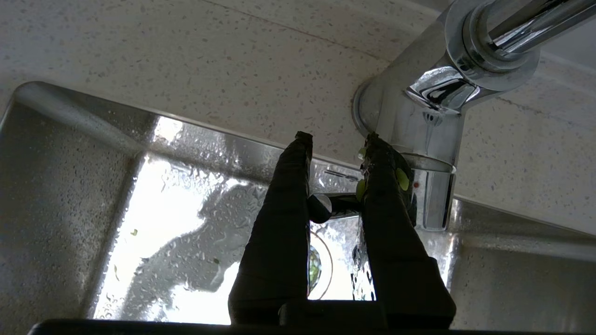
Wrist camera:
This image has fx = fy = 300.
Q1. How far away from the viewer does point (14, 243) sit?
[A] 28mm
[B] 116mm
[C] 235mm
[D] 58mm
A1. [C] 235mm

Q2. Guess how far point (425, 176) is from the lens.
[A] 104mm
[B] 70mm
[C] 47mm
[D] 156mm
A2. [D] 156mm

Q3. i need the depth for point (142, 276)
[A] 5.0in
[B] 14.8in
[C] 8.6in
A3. [B] 14.8in

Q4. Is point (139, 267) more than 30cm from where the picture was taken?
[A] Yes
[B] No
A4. [A] Yes

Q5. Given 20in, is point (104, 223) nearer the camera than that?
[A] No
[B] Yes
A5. [B] Yes

